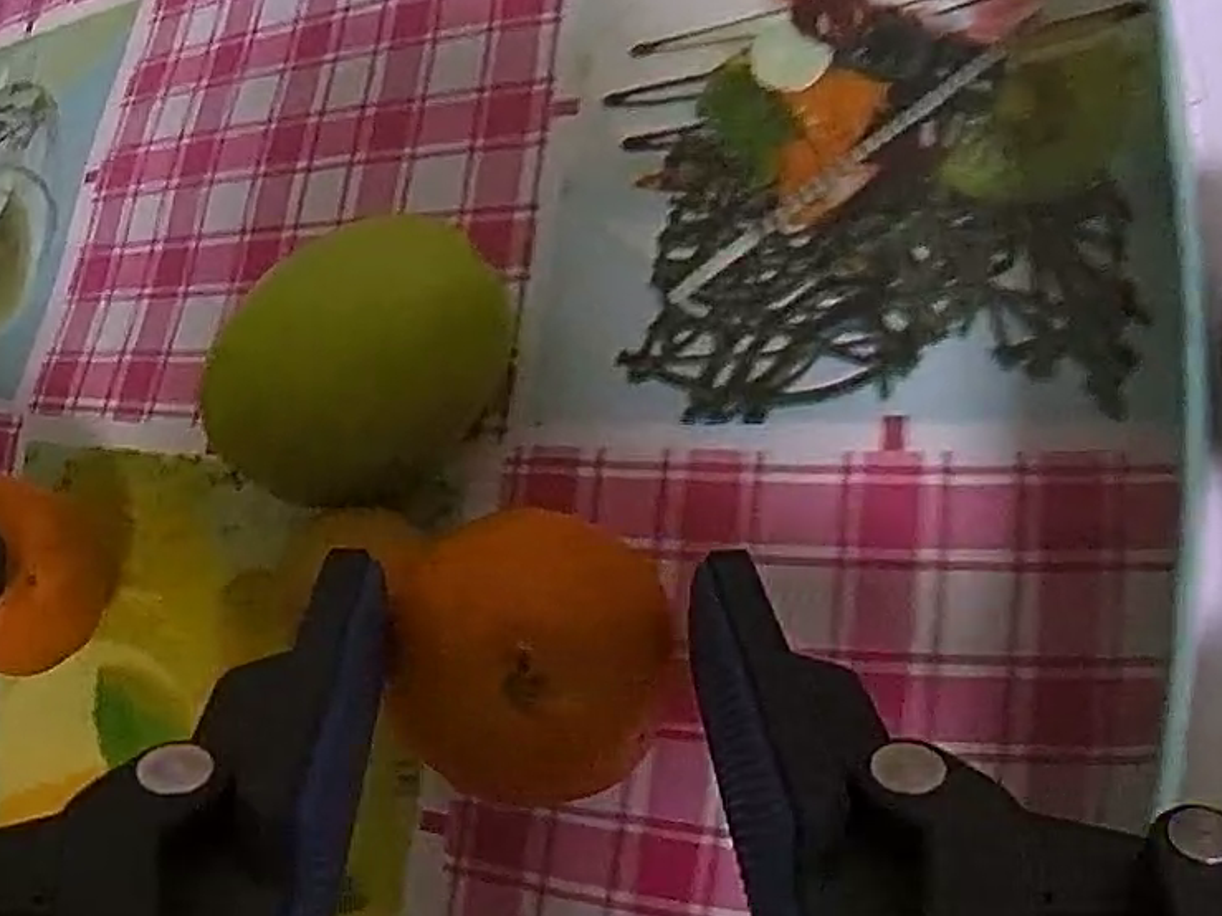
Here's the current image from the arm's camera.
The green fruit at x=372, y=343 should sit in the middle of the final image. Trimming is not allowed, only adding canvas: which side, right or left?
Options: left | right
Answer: left
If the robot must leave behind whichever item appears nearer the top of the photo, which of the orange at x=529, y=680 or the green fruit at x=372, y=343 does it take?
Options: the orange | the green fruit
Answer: the orange
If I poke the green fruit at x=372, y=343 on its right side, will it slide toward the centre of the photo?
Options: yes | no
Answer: no
